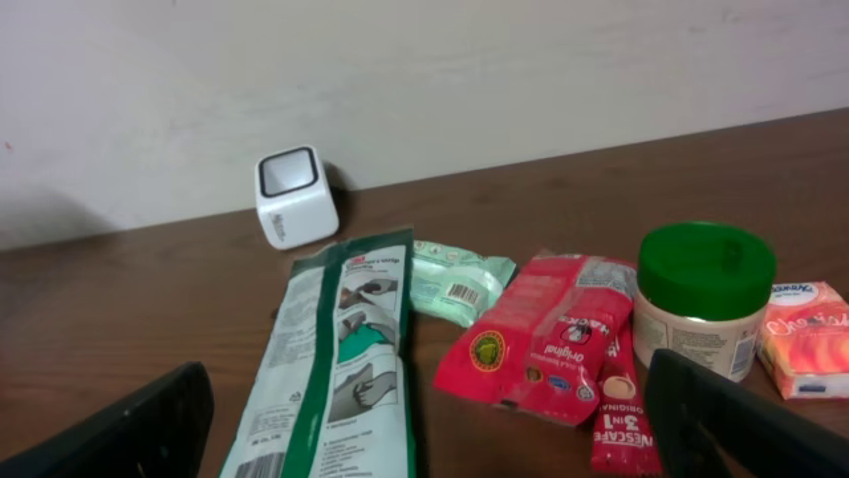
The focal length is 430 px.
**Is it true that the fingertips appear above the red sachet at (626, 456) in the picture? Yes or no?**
Yes.

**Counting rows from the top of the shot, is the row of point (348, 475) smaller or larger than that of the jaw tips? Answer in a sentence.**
The row number is larger for point (348, 475).

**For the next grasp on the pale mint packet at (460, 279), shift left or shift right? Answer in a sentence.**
Measured against the claw, the pale mint packet at (460, 279) lies right.

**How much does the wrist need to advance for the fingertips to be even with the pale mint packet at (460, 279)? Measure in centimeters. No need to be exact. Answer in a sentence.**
In the gripper's forward direction, the gap from the tips to the pale mint packet at (460, 279) measures 25 cm.

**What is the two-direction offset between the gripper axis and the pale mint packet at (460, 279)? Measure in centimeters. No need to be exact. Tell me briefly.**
You'd move 3 cm to the right and 11 cm down.

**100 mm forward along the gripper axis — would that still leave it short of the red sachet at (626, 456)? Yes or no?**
no

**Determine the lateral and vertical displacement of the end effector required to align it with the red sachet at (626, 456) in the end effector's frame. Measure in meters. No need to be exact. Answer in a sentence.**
It's 0.11 m to the right and 0.13 m down in the gripper's frame.

